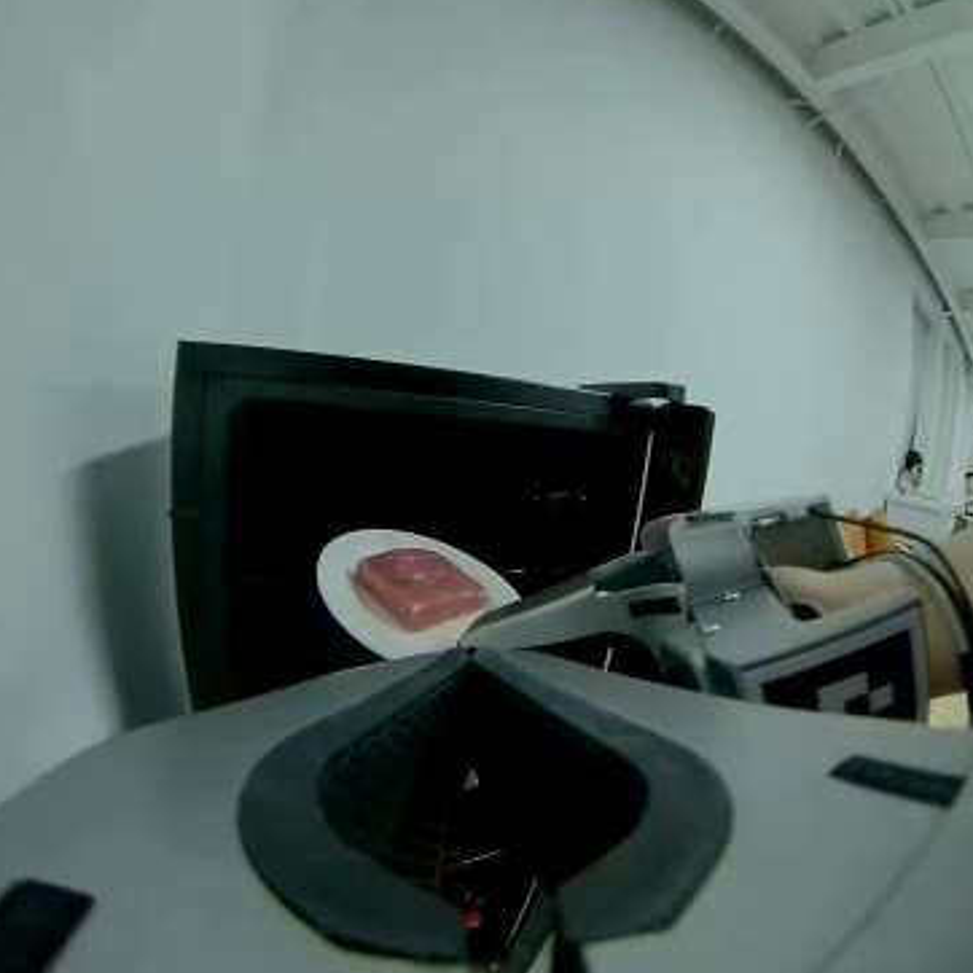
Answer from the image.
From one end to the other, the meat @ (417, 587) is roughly 7.4 cm.
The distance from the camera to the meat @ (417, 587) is 23.1 cm.
